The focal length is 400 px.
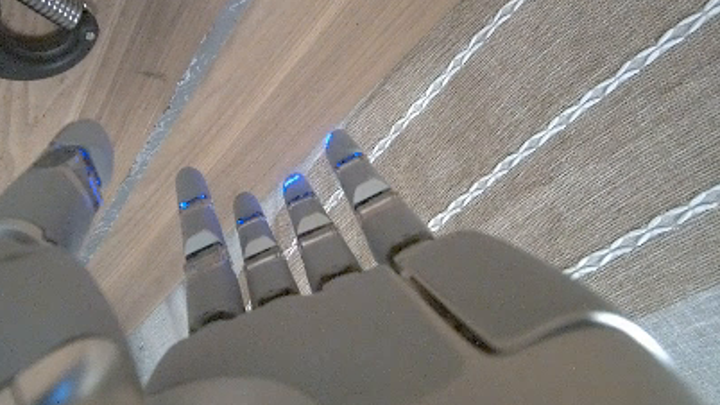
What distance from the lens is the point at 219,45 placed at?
0.862ft

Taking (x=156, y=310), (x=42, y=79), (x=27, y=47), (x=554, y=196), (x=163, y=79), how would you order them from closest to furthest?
(x=27, y=47), (x=42, y=79), (x=163, y=79), (x=554, y=196), (x=156, y=310)

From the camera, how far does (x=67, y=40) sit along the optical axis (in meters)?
0.173

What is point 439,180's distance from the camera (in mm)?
457

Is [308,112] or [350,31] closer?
[350,31]

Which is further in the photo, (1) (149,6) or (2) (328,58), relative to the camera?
(2) (328,58)

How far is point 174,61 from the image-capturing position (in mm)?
247

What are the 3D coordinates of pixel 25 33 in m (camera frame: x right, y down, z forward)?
(-0.163, -0.077, 0.164)

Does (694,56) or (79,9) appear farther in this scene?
(694,56)

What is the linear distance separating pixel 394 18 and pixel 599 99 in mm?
177

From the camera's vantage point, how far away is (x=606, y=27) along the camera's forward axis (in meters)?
0.375

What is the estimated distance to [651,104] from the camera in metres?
0.368

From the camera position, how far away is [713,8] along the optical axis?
0.345 metres

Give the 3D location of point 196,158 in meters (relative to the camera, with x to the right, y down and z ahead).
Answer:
(-0.160, -0.039, 0.367)

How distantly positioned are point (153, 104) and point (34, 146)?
8.3cm

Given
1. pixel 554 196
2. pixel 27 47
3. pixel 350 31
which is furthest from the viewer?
pixel 554 196

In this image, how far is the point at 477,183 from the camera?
1.440ft

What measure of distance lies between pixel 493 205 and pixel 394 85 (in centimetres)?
15.6

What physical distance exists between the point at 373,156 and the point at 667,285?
0.270 meters

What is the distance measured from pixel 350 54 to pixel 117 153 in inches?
8.86

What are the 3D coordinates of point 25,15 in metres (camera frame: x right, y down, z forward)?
(-0.157, -0.082, 0.159)

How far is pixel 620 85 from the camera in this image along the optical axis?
0.375 metres

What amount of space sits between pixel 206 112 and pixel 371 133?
0.221m
